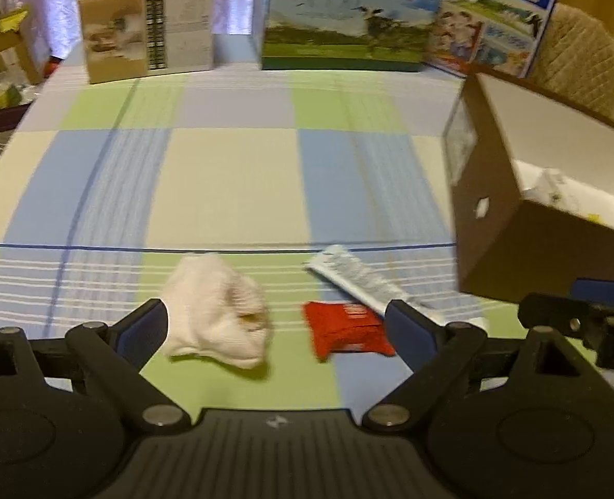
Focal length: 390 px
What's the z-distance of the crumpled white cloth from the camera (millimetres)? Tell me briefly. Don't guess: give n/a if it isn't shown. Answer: The camera is 228 mm from the crumpled white cloth.
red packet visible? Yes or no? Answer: yes
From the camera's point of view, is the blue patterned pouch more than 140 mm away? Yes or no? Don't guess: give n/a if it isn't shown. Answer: n/a
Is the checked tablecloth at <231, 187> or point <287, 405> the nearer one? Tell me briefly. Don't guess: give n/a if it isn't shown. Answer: Point <287, 405>.
